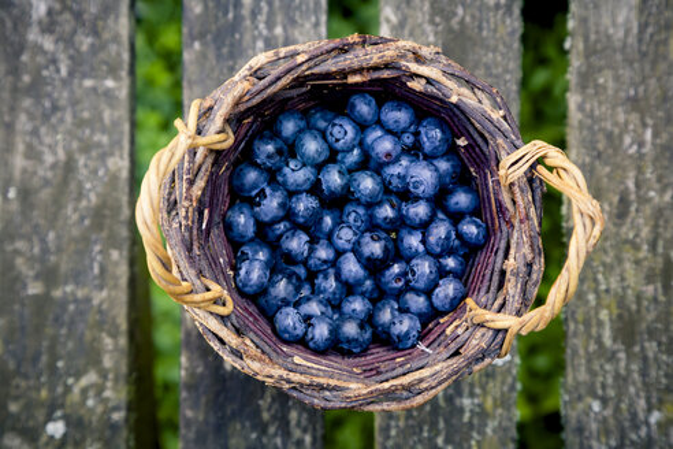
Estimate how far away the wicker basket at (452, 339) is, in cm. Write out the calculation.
Edges: (209, 93), (506, 355)
Real size ≈ 16.9 cm
Size in the image = √((506 - 209)² + (355 - 93)²) = 396 px
Focal length ≈ 1460 px
Distance from the camera = focal length × real size / size in the image = 1460 × 16.9 / 396 = 62.3 cm
